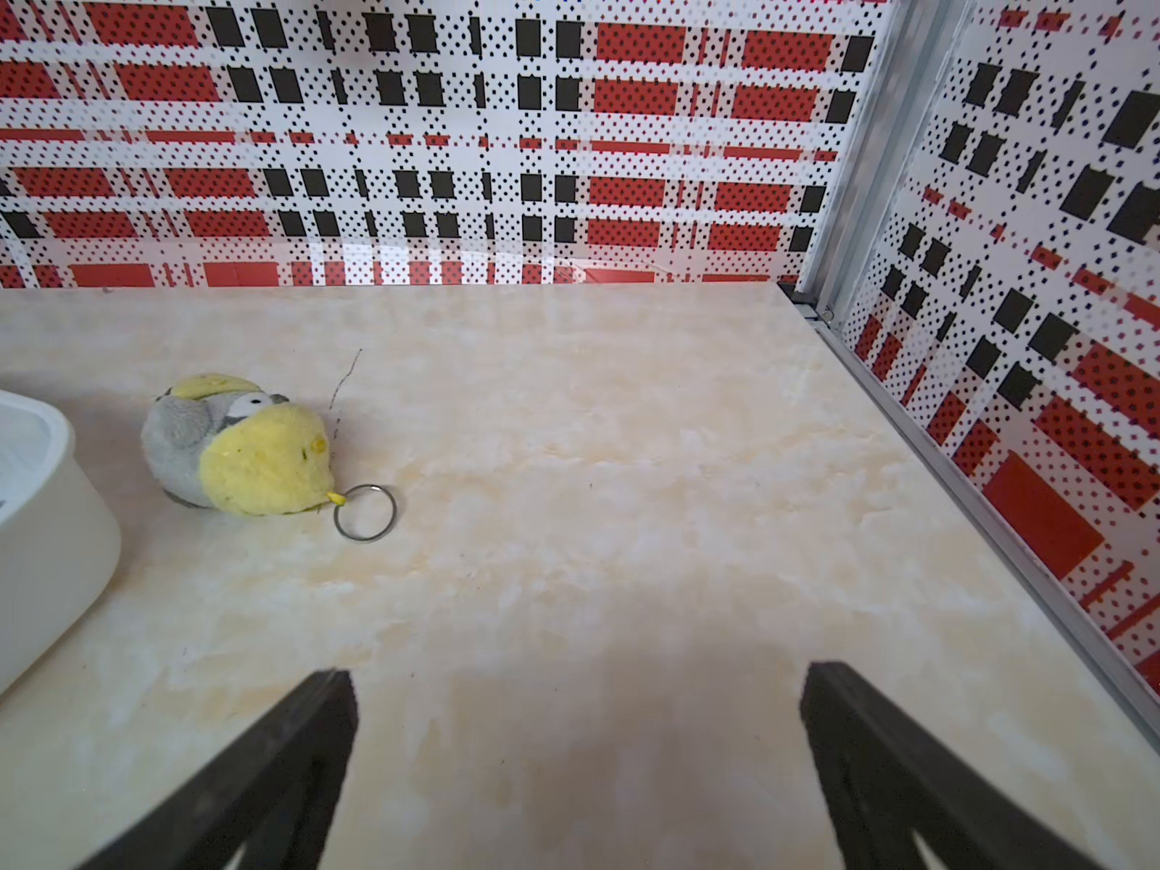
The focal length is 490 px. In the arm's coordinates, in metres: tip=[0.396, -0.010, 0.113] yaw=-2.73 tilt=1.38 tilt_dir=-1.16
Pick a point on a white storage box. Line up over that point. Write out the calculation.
White storage box: at (14, 572)
Going straight down, the gripper lands at: (563, 868)
Error right in the image ≈ -0.197 m
Error up in the image ≈ 0.061 m
Image right, in the arm's axes = (cos(yaw), sin(yaw)) = (cos(-2.73), sin(-2.73)) = (-0.916, -0.400)
Image up, in the arm's axes = (-sin(yaw), cos(yaw)) = (0.400, -0.916)
Move = error right × image right + error up × image up = -0.197 × (-0.916, -0.400) + 0.061 × (0.400, -0.916) = (0.205, 0.023) m
New position = tip + move = (0.396, -0.010) + (0.205, 0.023) = (0.601, 0.013) m
Length of the move = √(0.205² + 0.023²) = 0.206 m
Lined up before moving (within 0.02 m)? 0.206 ≥ 0.02, so no
